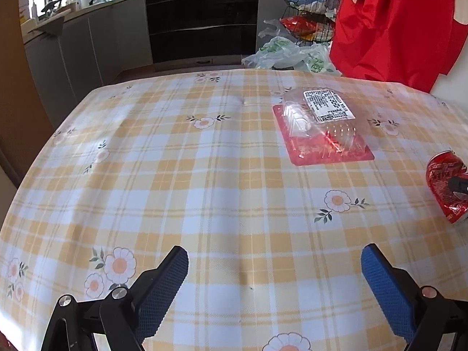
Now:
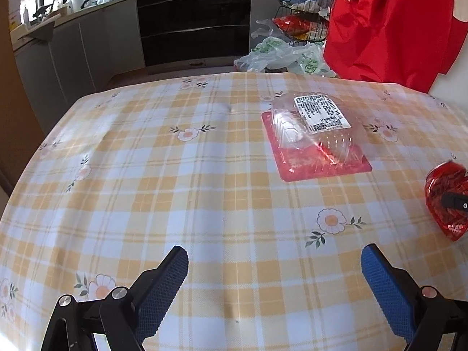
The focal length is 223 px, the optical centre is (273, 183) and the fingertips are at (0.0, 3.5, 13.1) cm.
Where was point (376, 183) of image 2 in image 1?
[378, 170]
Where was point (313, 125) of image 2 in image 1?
[321, 116]
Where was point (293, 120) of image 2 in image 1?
[302, 111]
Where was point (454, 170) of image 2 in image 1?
[454, 160]
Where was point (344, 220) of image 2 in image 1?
[349, 201]
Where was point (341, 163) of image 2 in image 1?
[346, 151]
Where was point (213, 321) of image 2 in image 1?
[228, 288]
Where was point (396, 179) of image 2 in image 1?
[396, 168]
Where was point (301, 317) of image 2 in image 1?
[311, 285]
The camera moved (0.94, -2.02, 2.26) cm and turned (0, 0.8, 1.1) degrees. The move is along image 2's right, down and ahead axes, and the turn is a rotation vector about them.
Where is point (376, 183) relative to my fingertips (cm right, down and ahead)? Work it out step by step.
Same point in image 1: (378, 170)
Lens distortion: too large to triangulate
Depth: about 25.6 cm
Right of the camera: about 12.9 cm
Down from the camera: about 0.0 cm
Offset = (right, down, depth) - fingertips = (12.9, 0.0, 25.6) - (0.0, 3.5, 13.1) = (12.9, -3.5, 12.5) cm
Would the fingertips close on that exact spot? no
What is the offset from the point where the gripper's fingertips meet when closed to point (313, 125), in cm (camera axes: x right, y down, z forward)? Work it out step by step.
Same point in image 1: (321, 116)
Lens distortion: too large to triangulate
Depth: about 25.8 cm
Right of the camera: about 4.9 cm
Down from the camera: about -6.9 cm
Offset = (right, down, depth) - fingertips = (4.9, -6.9, 25.8) - (0.0, 3.5, 13.1) = (4.9, -10.4, 12.7) cm
Would the fingertips close on that exact spot? no
